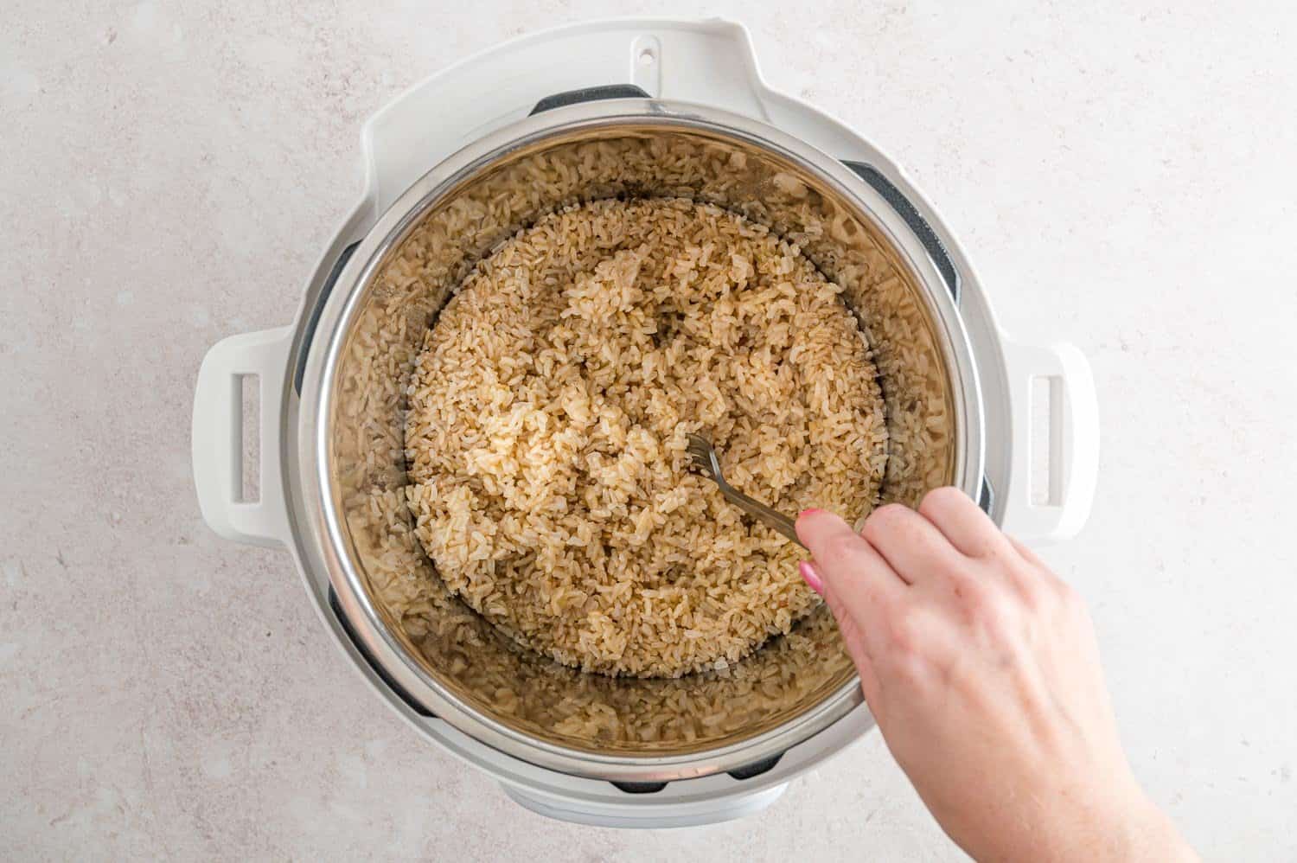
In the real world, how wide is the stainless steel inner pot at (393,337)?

About 0.258 m, judging by the image.

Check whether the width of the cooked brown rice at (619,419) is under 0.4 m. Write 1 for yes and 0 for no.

1

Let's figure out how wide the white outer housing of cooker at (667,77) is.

Around 0.304 m across.

